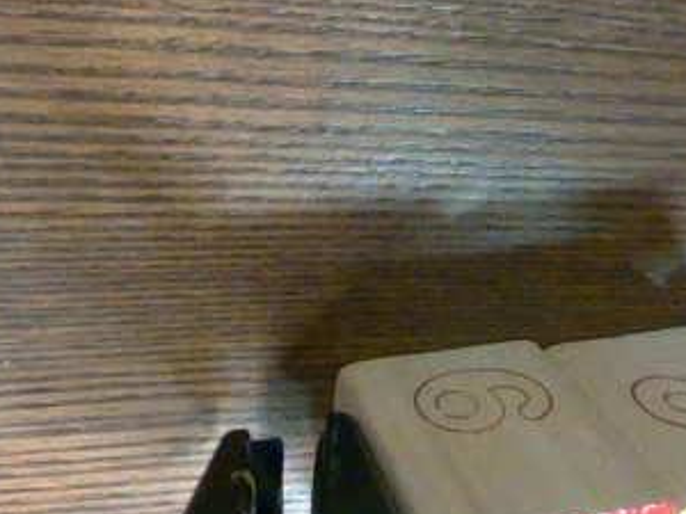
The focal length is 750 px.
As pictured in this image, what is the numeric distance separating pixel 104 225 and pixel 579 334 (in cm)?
7.0

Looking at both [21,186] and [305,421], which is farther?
[305,421]

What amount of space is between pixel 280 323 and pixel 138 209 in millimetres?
25

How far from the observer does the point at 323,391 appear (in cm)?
10.4

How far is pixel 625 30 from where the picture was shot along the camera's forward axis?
0.296 ft

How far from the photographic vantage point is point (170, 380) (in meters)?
0.096

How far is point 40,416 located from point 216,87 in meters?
0.048

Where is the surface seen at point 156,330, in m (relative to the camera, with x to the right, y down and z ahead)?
(-0.023, 0.009, 0.092)

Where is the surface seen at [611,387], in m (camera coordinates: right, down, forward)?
(0.036, 0.017, 0.105)

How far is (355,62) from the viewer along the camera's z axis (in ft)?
0.270

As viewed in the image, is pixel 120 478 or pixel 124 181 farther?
pixel 120 478

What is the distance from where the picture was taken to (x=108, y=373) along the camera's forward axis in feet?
0.305

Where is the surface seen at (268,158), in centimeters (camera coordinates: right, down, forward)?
(-0.9, -1.1, 8.5)

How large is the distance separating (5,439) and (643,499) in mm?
77

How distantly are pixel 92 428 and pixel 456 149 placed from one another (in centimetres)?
5.9

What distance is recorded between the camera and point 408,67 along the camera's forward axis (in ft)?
0.277

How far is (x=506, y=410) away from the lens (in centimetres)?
9.7

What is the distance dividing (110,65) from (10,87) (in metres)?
0.011

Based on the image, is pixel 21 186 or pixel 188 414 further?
pixel 188 414

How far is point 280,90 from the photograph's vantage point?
81 millimetres

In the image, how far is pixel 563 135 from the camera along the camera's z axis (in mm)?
95
